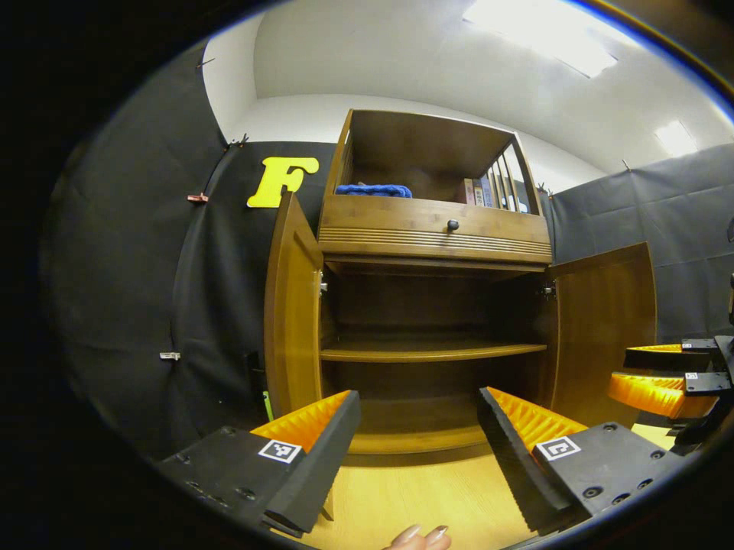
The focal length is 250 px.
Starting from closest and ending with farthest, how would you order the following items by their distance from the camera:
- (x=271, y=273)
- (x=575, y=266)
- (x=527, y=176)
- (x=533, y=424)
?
(x=533, y=424), (x=271, y=273), (x=575, y=266), (x=527, y=176)

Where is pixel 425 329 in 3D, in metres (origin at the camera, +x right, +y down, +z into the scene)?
(0.190, 0.208, 0.775)

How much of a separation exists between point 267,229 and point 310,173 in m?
0.372

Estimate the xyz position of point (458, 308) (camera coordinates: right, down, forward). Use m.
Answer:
(0.314, 0.136, 0.796)

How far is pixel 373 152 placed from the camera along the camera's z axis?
0.882 m

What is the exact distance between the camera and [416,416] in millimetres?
642

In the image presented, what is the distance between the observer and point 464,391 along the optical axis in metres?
0.766

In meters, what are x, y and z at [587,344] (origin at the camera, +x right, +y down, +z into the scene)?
(0.441, 0.168, 0.328)

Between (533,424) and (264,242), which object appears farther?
(264,242)

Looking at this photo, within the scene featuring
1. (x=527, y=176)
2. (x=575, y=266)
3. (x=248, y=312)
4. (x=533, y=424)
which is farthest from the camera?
(x=248, y=312)

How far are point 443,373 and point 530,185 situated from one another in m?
0.778

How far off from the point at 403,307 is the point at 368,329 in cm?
14.2

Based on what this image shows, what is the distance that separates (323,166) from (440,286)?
0.840 m

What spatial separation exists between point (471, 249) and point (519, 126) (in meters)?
2.144

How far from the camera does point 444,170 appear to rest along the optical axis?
0.934m

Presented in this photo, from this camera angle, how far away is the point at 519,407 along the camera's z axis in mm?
92

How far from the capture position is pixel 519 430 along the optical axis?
7.2cm

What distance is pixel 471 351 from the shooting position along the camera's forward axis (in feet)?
1.594

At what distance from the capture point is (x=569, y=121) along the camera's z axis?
1.148 meters

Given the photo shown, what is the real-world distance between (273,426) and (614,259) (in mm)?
538

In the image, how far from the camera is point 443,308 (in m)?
0.794

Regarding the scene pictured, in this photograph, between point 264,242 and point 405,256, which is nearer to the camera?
point 405,256

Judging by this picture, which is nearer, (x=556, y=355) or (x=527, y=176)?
(x=556, y=355)
